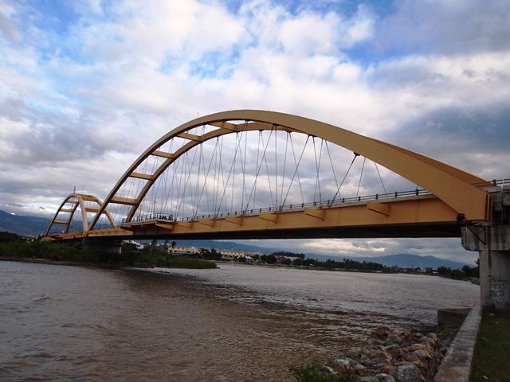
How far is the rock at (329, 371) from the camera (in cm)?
855.9
